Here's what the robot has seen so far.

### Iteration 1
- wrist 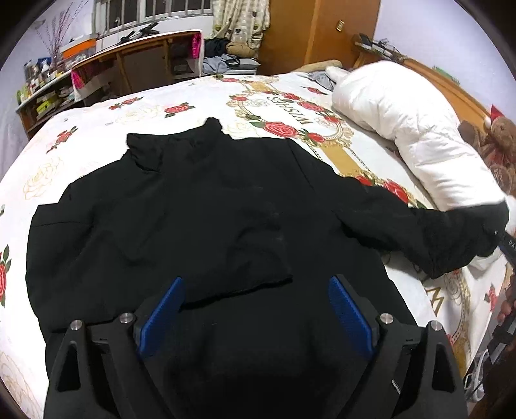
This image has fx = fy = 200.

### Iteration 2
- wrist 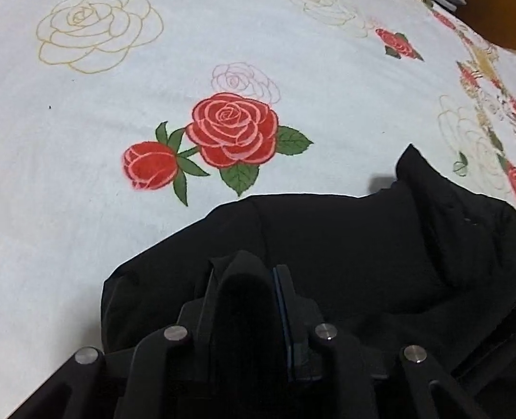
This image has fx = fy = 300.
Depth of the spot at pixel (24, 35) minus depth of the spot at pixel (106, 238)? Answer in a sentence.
The front-to-back separation from the spot at pixel (106, 238) back to the spot at pixel (24, 35) is 3.9 cm.
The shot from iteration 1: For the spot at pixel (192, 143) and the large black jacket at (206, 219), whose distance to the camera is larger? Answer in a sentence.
Of the spot at pixel (192, 143) and the large black jacket at (206, 219), the one with the larger depth is the spot at pixel (192, 143).
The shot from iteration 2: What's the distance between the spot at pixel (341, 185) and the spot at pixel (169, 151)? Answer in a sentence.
As the crow flies, the spot at pixel (341, 185) to the spot at pixel (169, 151) is 16.4 cm.
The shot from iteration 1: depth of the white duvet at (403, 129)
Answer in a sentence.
From the lens, the white duvet at (403, 129) is about 41.4 cm away.
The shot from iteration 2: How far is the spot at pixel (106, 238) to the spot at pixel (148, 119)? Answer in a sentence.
The estimated distance from the spot at pixel (148, 119) to the spot at pixel (106, 238) is 12.0 cm.
